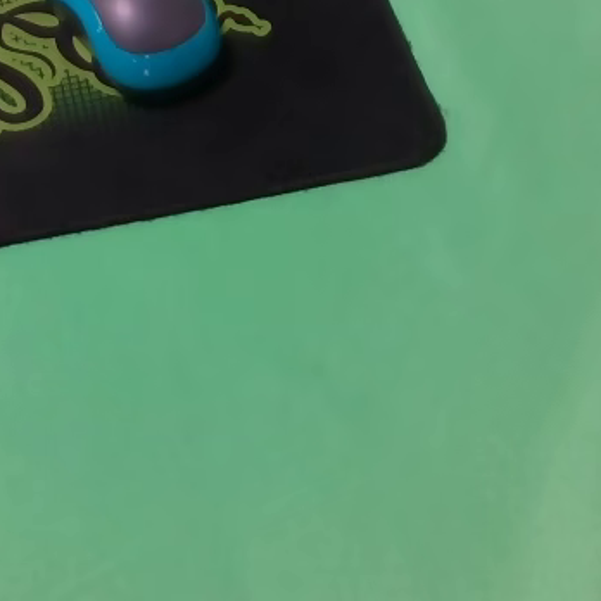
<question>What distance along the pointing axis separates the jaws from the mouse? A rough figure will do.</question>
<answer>31 centimeters.</answer>
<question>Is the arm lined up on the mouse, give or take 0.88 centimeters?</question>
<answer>No.</answer>
